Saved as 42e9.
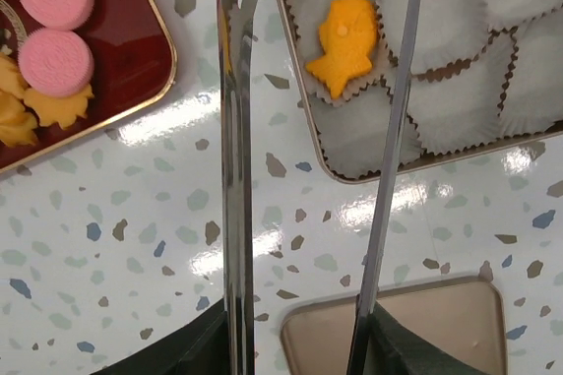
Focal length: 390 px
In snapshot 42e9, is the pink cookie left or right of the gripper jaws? left
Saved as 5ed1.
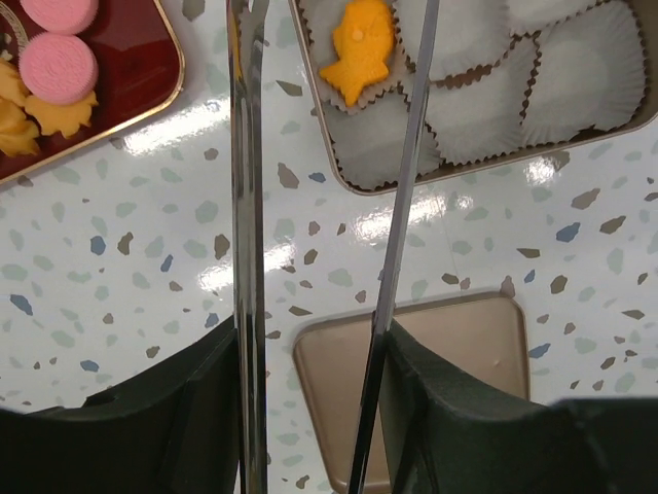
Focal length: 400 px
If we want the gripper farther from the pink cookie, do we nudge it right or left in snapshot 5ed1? right
